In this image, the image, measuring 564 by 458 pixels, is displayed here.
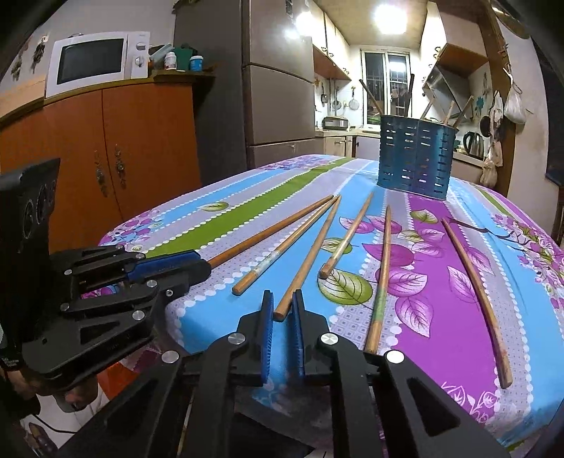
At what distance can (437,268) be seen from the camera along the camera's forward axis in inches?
5.91

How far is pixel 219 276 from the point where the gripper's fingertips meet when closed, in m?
0.056

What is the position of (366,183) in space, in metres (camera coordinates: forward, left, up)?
(0.385, -0.163, 0.110)

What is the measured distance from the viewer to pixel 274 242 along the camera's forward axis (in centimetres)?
20.2

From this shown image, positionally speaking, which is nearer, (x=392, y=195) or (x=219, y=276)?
(x=219, y=276)

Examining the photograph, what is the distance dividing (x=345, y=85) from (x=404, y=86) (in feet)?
3.142

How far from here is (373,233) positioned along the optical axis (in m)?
0.210

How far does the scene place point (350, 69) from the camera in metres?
2.367

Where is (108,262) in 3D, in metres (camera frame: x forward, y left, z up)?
(0.119, 0.124, -0.016)

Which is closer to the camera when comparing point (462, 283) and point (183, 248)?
point (462, 283)

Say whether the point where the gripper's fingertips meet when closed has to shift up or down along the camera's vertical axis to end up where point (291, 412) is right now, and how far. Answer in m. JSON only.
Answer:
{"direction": "down", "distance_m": 0.047}

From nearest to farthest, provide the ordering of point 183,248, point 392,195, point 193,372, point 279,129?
point 193,372, point 183,248, point 392,195, point 279,129

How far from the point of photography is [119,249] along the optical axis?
0.454 ft

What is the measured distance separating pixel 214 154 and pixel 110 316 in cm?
97.4

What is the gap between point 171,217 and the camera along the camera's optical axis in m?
0.272

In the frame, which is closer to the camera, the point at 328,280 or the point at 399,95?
the point at 328,280

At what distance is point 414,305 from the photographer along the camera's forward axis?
0.120m

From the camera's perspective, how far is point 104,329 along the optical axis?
73 millimetres

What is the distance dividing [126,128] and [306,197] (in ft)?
2.278

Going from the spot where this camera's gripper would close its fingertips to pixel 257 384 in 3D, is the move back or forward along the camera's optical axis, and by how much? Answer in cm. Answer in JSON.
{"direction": "back", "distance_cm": 6.5}

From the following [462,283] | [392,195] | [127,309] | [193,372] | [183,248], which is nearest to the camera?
[193,372]

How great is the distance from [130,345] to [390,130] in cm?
43.8

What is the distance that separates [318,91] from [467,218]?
3.025 m

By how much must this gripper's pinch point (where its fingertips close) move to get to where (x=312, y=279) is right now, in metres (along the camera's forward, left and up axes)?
(0.023, -0.022, 0.008)

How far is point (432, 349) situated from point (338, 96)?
3.588m

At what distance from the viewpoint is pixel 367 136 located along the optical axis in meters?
2.550

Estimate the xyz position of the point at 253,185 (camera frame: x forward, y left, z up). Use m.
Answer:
(0.386, 0.050, 0.099)
